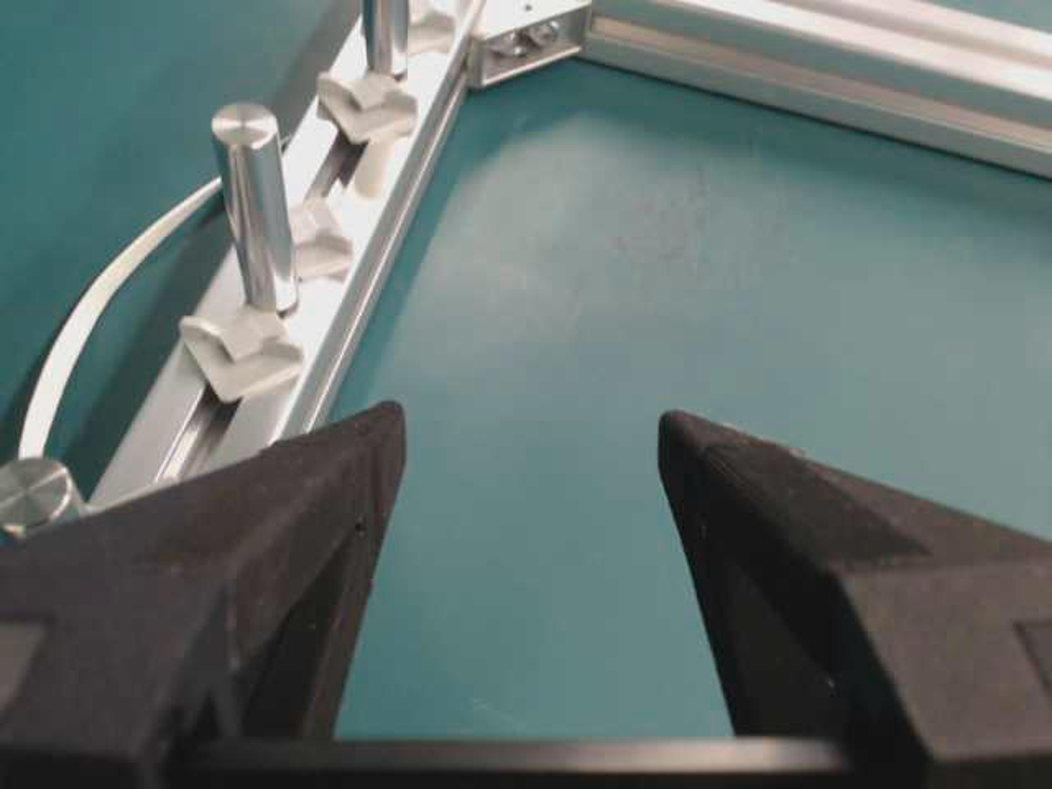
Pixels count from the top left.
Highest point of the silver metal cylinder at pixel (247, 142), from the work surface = 0.083 m
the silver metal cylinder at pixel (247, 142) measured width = 0.011 m
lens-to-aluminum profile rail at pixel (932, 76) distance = 0.311 m
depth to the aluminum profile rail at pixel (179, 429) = 0.212 m
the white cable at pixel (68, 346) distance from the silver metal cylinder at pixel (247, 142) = 0.092 m
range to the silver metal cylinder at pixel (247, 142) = 0.190 m
